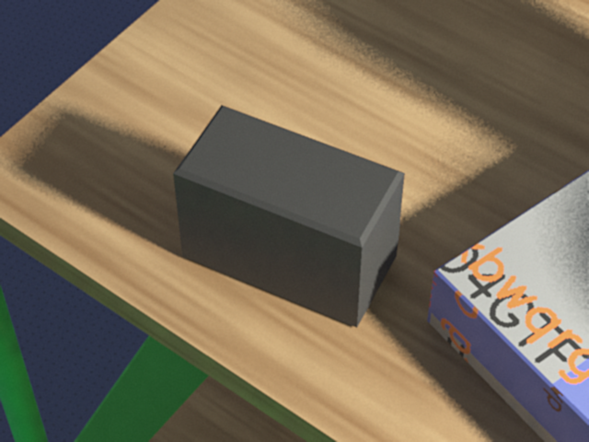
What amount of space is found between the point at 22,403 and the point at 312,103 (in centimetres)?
17.9

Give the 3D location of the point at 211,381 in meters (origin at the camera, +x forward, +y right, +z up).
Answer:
(0.706, -0.043, -0.082)

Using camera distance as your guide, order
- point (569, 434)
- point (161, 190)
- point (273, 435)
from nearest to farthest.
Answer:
1. point (569, 434)
2. point (161, 190)
3. point (273, 435)

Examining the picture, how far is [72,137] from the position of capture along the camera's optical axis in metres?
0.453

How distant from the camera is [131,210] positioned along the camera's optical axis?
43.4cm

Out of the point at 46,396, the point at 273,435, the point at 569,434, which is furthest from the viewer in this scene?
the point at 46,396

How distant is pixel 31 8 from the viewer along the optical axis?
6.869 ft

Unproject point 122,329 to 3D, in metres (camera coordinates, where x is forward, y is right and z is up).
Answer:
(1.744, -0.218, -0.137)

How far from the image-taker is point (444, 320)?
1.306 feet

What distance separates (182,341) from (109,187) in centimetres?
6.3

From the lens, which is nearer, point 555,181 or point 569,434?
point 569,434

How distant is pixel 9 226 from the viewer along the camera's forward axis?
433 mm

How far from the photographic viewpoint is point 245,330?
0.407m

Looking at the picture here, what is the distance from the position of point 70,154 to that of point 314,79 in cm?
8.6

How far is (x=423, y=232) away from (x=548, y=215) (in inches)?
1.79

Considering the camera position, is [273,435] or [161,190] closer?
[161,190]

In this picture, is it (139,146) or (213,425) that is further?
(213,425)

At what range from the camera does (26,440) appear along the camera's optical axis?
1.856 feet

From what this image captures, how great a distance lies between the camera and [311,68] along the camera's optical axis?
18.55 inches

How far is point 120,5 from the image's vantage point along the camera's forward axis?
6.884 ft

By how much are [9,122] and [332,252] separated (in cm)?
163.3

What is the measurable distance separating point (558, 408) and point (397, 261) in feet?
0.254

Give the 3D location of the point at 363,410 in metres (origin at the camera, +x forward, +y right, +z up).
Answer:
(0.391, 0.019, -0.054)
